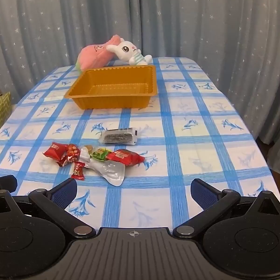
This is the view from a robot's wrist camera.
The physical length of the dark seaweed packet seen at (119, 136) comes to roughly 0.088 m.
